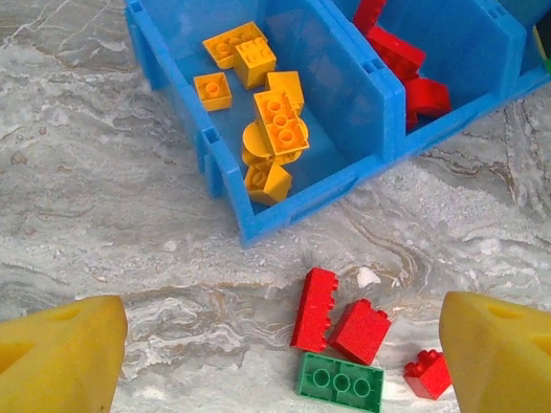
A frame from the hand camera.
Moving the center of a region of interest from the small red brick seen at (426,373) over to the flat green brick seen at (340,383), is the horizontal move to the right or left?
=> Left
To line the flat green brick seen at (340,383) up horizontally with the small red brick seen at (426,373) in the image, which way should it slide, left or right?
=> Right
